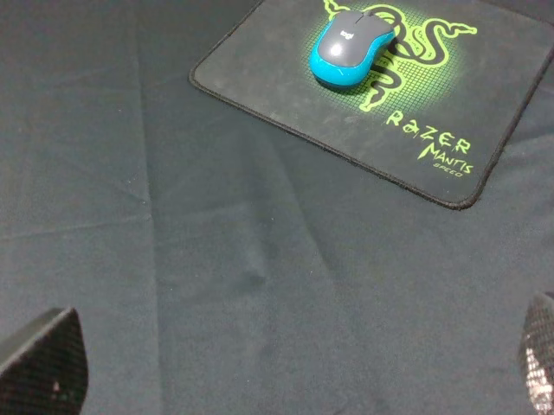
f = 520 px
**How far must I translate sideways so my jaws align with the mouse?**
Right: 5.5 centimetres

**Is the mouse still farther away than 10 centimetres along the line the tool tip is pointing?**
Yes

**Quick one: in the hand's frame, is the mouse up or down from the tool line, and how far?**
Up: 2.8 centimetres

